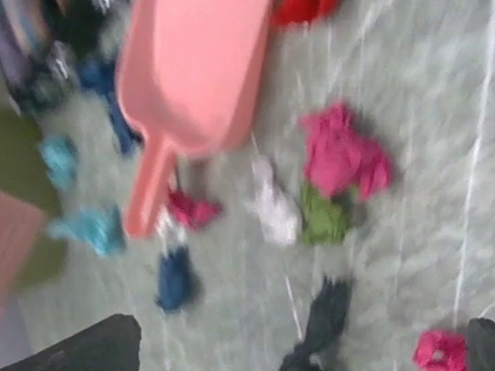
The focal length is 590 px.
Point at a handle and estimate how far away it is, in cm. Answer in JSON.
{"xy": [157, 162], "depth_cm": 44.3}
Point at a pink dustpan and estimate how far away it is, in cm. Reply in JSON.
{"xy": [201, 7], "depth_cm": 42.2}
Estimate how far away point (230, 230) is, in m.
0.45
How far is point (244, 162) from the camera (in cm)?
42.3
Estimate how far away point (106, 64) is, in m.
0.47
